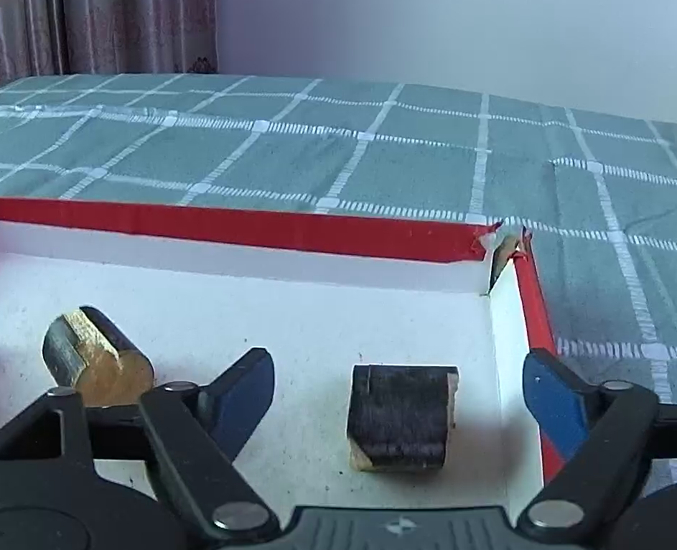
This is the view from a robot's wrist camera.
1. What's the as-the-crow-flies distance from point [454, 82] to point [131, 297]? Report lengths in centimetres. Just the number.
96.6
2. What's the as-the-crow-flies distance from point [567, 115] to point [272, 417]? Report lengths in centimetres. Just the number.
45.3
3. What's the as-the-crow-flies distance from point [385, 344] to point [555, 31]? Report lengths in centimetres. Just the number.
91.8
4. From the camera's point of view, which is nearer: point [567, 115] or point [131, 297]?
point [131, 297]
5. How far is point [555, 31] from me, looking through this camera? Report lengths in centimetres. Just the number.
89.4
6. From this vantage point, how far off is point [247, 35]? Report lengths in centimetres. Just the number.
125.7
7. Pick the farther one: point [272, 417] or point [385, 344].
point [385, 344]
